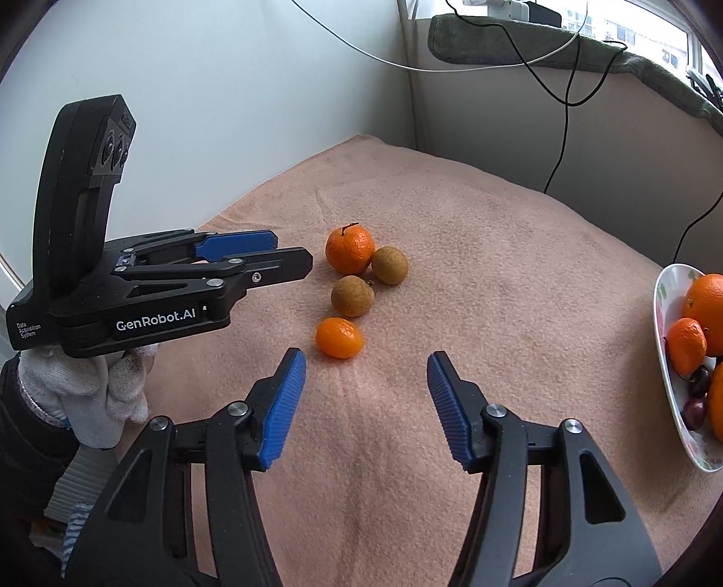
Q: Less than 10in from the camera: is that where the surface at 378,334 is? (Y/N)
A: Y
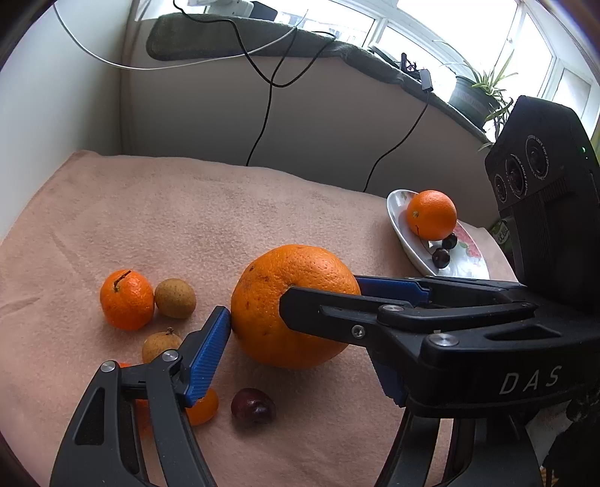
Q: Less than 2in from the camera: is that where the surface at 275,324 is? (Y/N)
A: N
